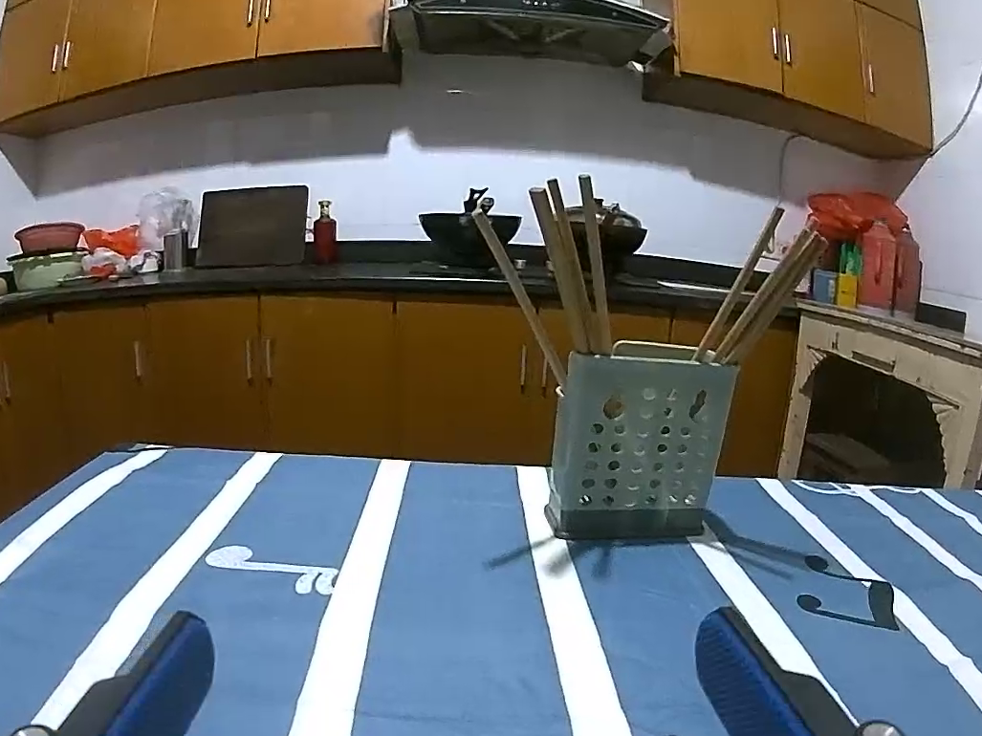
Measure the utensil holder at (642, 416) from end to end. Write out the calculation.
Actual span ≈ 15.9 cm
Edge pixels: (632, 537), (652, 343)
Apparent span = √((652 - 632)² + (537 - 343)²) = 195 px
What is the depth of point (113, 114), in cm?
177.4
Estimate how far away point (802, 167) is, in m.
1.853
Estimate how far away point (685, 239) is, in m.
1.978
